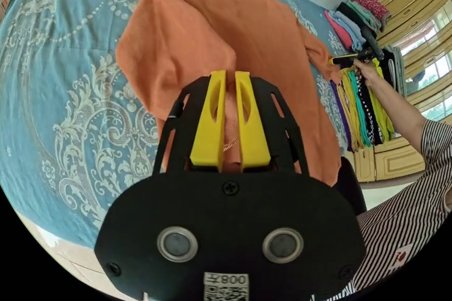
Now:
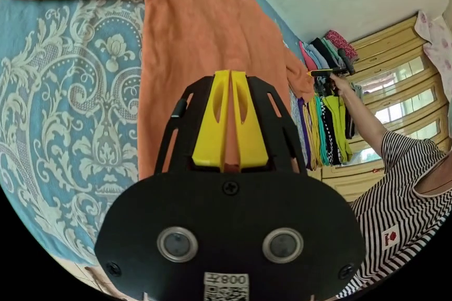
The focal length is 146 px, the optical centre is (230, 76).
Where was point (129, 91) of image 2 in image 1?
[148, 122]
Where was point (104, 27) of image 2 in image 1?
[118, 80]
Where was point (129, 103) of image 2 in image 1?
[150, 131]
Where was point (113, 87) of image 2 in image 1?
[136, 123]
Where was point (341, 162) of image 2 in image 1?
[382, 141]
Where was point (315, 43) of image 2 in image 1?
[341, 8]
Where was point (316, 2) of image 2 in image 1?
out of view
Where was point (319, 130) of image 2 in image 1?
[357, 109]
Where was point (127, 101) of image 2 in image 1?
[149, 130]
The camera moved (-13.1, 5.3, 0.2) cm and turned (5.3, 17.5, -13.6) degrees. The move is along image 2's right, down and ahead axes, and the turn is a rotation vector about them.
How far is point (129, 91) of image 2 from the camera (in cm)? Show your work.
Match in image 1: (148, 122)
Lens distortion: too large to triangulate
Depth by eye ~ 23.9 cm
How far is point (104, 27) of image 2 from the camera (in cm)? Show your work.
Match in image 1: (118, 80)
Lens distortion: too large to triangulate
Depth by eye ~ 22.3 cm
